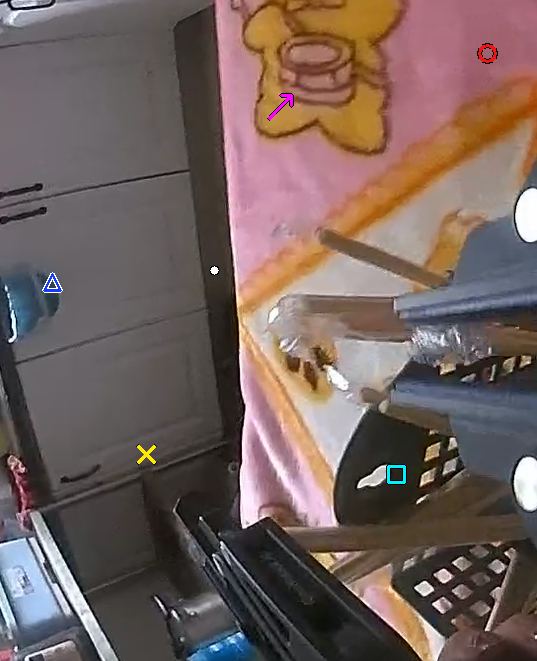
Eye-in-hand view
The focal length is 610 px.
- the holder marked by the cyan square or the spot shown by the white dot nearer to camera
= holder marked by the cyan square
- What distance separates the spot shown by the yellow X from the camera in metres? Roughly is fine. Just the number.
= 1.79
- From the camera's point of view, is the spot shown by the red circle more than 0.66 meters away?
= no
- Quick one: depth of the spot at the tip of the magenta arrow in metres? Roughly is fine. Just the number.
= 0.45
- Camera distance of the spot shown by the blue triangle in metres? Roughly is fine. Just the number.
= 1.49
